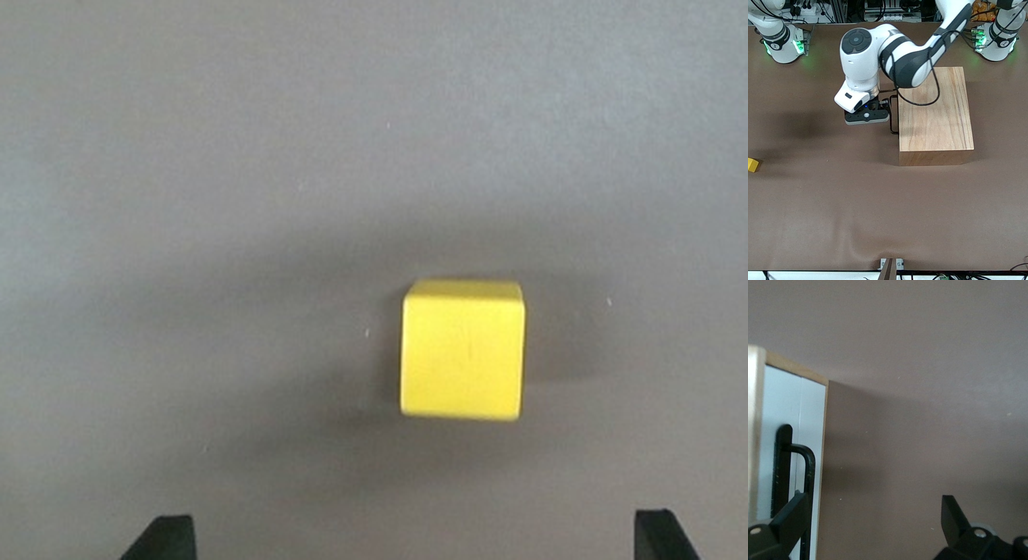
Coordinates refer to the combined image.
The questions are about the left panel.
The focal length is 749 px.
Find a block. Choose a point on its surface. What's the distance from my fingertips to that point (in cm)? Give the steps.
Where the fingertips would meet: pixel (416, 528), depth ≈ 16.4 cm
Block: pixel (465, 352), depth ≈ 31.3 cm
Forward = object depth - fingertip depth = 31.3 - 16.4 = 14.9 cm
Right of the fingertips ≈ 1.1 cm
Down from the fingertips ≈ -2.0 cm
Distance = sqrt(forward^2 + right^2 + down^2) = sqrt(14.9^2 + 1.1^2 + (-2.0)^2) = 15.1 cm
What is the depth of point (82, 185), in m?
0.352
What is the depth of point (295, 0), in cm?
33.8
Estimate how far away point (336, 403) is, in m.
0.361
